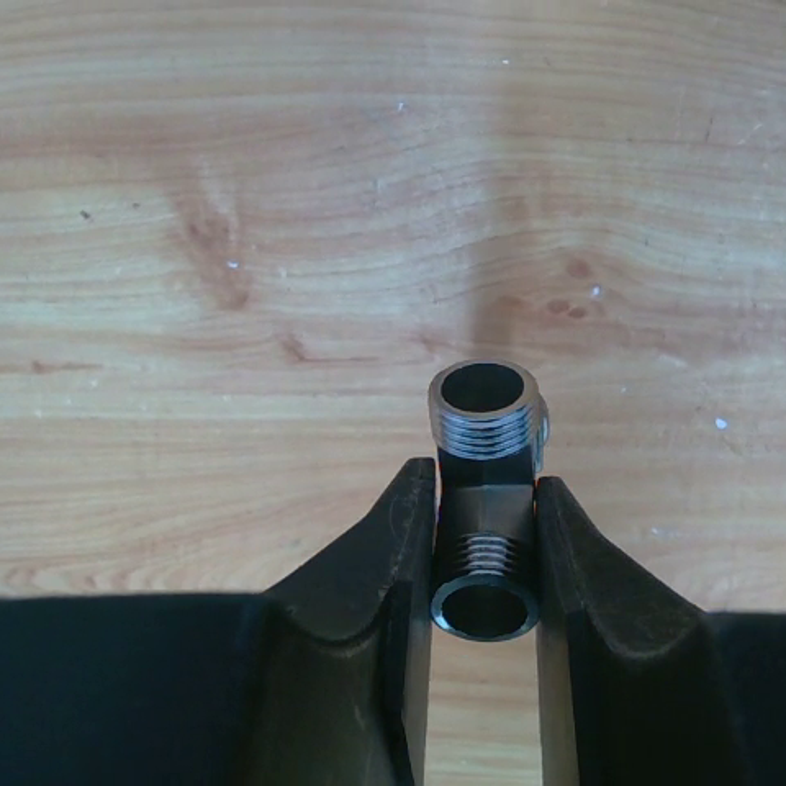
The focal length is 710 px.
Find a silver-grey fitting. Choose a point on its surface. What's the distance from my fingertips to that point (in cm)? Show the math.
Where the fingertips would meet: pixel (490, 488), depth ≈ 14.9 cm
Silver-grey fitting: pixel (488, 413), depth ≈ 12.6 cm
Forward = object depth - fingertip depth = 12.6 - 14.9 = -2.3 cm
Right of the fingertips ≈ 0.0 cm
Down from the fingertips ≈ -1.6 cm
Distance = √(forward² + right² + down²) = √((-2.3)² + 0.0² + (-1.6)²) = 2.8 cm
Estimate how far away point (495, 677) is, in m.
0.25
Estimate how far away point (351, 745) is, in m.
0.06
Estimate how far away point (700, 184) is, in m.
0.16
